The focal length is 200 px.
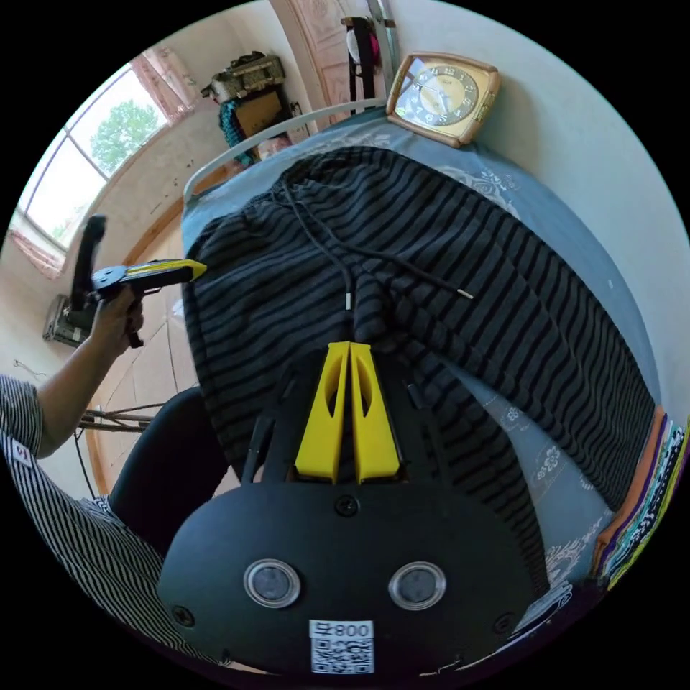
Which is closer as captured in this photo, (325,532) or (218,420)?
(325,532)

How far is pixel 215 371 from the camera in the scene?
25.9 cm

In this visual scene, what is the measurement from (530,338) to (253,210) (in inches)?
20.85

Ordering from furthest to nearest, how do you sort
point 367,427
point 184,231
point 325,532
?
point 184,231
point 367,427
point 325,532

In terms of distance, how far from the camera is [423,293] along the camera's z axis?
243 millimetres

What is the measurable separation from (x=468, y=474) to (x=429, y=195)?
436mm

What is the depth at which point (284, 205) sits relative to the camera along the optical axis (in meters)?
0.316

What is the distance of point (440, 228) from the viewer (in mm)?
274

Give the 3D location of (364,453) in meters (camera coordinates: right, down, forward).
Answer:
(0.006, 0.035, 0.064)

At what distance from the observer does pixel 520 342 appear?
0.702ft

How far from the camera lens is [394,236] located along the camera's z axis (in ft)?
0.924

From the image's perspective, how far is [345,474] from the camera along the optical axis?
20.2 cm

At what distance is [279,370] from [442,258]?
0.891 ft

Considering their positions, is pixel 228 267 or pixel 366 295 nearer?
pixel 366 295

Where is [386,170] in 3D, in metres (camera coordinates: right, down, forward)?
(0.076, -0.363, 0.306)

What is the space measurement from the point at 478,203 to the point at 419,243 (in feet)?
0.552

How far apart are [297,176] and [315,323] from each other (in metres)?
0.356

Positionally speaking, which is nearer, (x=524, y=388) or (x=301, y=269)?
(x=524, y=388)

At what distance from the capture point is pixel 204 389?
248 mm

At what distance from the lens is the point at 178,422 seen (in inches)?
9.21

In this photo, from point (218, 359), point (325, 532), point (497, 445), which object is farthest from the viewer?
point (218, 359)

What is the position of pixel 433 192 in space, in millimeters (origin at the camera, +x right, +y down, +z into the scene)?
(155, -288, 280)

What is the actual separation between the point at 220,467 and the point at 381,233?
1.498 feet
